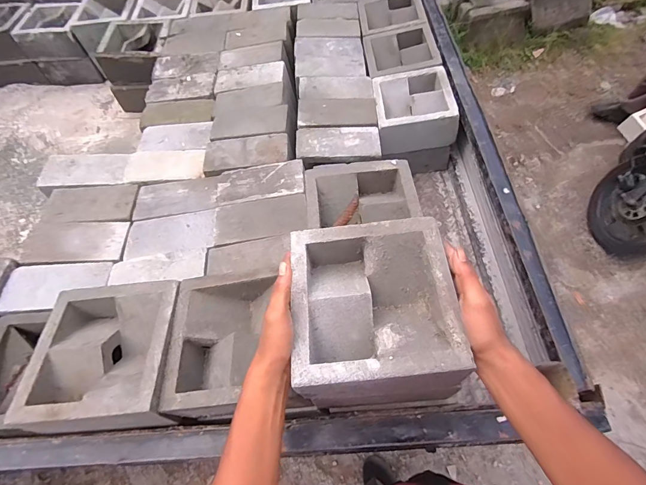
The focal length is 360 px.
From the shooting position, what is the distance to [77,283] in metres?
0.728

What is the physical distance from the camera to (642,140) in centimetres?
140.2

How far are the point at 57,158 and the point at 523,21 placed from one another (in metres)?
2.432

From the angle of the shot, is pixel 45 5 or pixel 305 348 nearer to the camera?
pixel 305 348

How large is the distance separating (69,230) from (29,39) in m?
0.906

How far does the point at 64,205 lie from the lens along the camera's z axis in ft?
2.675

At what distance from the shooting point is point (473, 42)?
2.120 meters

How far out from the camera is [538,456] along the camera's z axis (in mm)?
366

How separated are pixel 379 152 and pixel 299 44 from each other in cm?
46.1

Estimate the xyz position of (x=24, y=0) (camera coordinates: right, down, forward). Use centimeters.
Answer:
(-103.6, -84.4, 130.3)

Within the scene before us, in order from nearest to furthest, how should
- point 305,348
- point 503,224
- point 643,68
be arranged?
point 305,348, point 503,224, point 643,68

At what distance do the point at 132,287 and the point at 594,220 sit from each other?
1949mm

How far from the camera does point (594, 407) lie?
481 millimetres

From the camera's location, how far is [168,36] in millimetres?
1161

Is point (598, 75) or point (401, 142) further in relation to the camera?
point (598, 75)

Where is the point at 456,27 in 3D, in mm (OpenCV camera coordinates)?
(813, -1300, 2125)

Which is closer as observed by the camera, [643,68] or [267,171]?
[267,171]

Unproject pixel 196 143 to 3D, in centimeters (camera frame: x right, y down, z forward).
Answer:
(-31.2, -24.4, 90.1)

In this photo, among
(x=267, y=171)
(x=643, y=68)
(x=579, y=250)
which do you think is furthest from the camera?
(x=643, y=68)

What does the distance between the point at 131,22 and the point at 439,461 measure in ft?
5.905

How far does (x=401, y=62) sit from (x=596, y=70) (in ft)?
6.051

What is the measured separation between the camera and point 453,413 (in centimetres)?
50.9

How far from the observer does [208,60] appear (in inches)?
42.17
